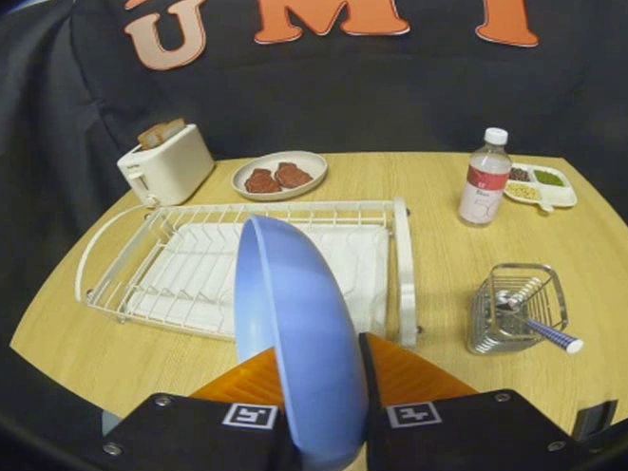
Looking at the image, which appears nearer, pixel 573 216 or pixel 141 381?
pixel 141 381

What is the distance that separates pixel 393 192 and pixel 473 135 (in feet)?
0.916

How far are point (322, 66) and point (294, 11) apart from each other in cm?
15.3

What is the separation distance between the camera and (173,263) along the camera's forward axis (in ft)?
1.505

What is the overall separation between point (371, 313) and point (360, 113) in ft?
1.606

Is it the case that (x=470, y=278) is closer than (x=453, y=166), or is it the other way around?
(x=470, y=278)

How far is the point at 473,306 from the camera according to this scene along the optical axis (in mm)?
324

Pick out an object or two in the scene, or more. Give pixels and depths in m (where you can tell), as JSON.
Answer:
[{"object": "small wire basket", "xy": [516, 307]}, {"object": "white wire dish rack", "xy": [163, 262]}, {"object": "blue plate", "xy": [296, 324]}, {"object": "divided snack tray", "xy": [542, 185], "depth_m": 0.467}, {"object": "clear bottle", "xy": [485, 176]}, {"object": "white toaster", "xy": [165, 162], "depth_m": 0.525}]

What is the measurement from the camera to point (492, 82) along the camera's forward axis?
496mm

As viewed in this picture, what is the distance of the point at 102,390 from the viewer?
30.3 centimetres

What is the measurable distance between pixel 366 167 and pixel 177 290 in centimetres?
44.0

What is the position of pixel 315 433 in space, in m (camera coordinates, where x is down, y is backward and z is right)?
(0.065, -0.072, 0.000)

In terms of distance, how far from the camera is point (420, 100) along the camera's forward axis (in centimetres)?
56.6

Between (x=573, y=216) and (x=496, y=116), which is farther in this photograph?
(x=496, y=116)

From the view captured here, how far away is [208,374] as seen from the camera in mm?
317

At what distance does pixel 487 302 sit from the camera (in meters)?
0.275

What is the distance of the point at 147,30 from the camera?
0.495m

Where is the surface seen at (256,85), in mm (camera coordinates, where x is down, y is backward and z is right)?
(-375, -601, -130)
